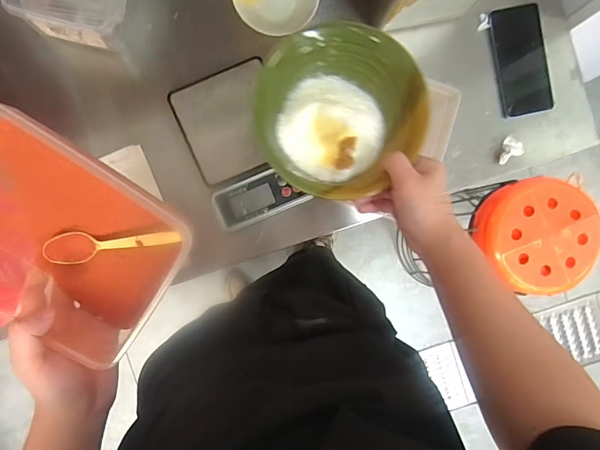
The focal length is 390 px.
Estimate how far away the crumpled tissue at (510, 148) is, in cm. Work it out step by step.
Edge pixels: (506, 136), (506, 163)
Physical span across the line of sight ≈ 4.1 cm
Span in pixels = 163 − 136 = 27 px
Distance = focal length × physical span ÷ span in pixels = 390 × 4.1 ÷ 27 = 59.2 cm
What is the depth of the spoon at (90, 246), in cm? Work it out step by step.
Edge pixels: (43, 243), (180, 243)
Physical span across the line of sight ≈ 12.8 cm
Span in pixels = 180 − 43 = 137 px
Distance = focal length × physical span ÷ span in pixels = 390 × 12.8 ÷ 137 = 36.4 cm
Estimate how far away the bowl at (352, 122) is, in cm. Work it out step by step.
Edge pixels: (342, 21), (342, 200)
Physical span across the line of sight ≈ 21.1 cm
Span in pixels = 200 − 21 = 179 px
Distance = focal length × physical span ÷ span in pixels = 390 × 21.1 ÷ 179 = 46.0 cm
